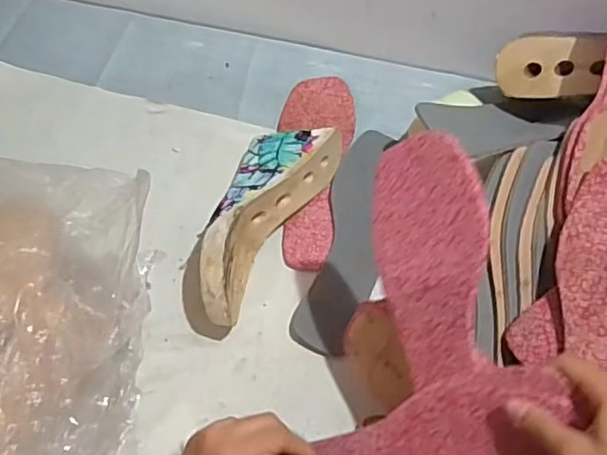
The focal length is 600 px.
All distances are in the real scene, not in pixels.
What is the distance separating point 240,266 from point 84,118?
280mm

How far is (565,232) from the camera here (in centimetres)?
49.1

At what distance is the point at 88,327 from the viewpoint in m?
0.47

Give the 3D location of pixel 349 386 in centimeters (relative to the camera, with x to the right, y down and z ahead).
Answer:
(3.9, 14.4, 55.0)

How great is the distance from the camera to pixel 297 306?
1.939 feet

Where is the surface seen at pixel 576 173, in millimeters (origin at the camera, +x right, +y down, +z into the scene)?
(216, -44, 500)

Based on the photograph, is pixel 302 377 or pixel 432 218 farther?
pixel 302 377

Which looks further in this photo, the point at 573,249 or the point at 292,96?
the point at 292,96

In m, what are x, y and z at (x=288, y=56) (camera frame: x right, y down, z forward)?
(-0.021, -0.210, 0.730)

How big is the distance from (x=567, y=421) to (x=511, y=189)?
20.8 centimetres

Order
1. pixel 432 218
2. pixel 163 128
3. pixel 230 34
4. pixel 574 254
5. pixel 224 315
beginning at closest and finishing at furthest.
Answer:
pixel 432 218, pixel 574 254, pixel 224 315, pixel 163 128, pixel 230 34

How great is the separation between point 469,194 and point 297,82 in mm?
360

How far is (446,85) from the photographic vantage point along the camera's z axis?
720mm

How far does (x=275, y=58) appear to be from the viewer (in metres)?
0.73

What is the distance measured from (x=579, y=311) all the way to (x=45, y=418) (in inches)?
15.85

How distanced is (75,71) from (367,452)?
56.2cm

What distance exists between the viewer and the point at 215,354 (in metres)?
0.57

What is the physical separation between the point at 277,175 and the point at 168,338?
0.19 m

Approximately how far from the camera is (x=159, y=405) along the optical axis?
54.2cm

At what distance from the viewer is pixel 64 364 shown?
0.46 metres

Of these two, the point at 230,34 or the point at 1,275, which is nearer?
the point at 1,275

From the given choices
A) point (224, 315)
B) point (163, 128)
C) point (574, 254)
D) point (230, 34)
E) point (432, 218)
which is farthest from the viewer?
point (230, 34)

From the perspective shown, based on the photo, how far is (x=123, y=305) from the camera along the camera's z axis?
0.49 metres
